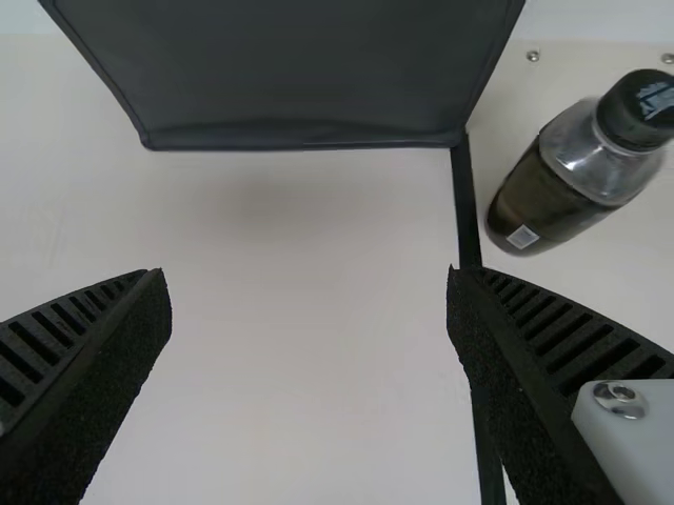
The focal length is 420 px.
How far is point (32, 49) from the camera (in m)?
0.418
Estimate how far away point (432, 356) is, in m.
0.322
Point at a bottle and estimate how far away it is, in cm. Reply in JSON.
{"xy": [553, 194], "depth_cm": 25.5}
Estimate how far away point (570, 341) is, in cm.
8.0
